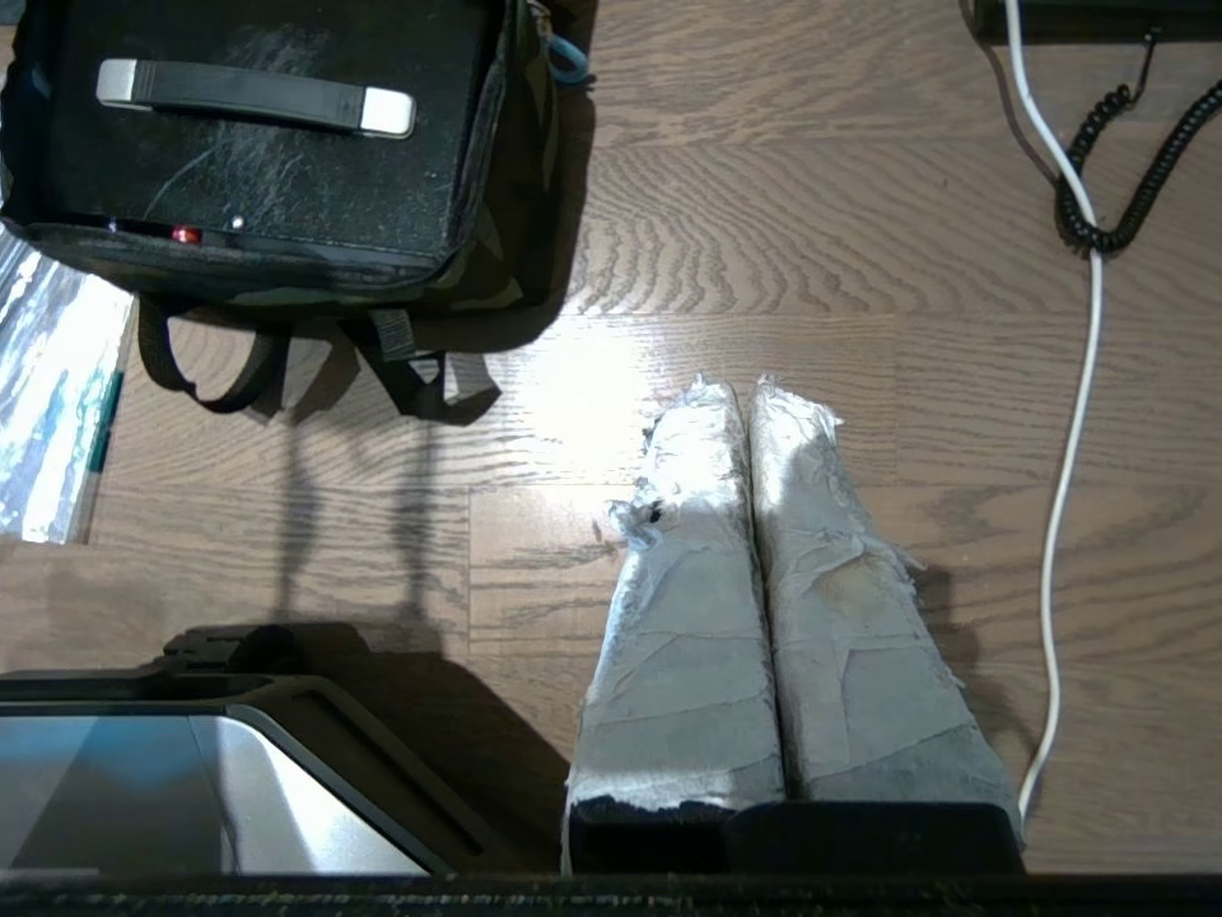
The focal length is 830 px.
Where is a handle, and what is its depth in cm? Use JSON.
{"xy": [139, 84], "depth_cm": 49.6}
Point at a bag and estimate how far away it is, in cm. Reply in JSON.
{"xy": [280, 154], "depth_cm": 50.2}
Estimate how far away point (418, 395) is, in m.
0.643
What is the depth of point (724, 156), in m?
0.645
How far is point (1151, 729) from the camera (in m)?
0.623
